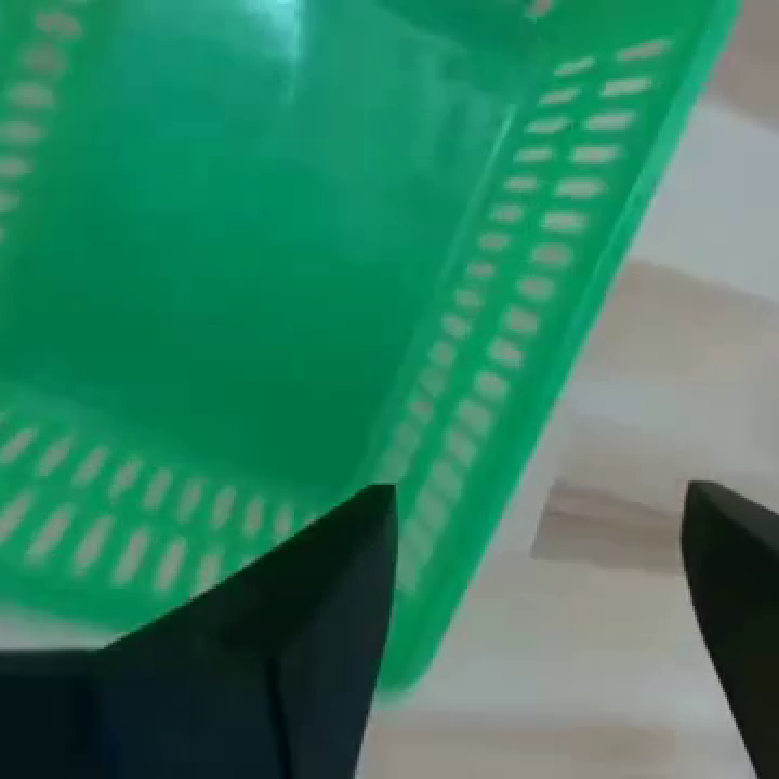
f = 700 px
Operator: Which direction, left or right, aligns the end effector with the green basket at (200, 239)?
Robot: Left.
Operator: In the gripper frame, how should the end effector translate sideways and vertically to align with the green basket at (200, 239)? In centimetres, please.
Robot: 7.2 cm to the left / 3.4 cm up.
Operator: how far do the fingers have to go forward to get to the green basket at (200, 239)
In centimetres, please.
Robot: 6.0 cm.
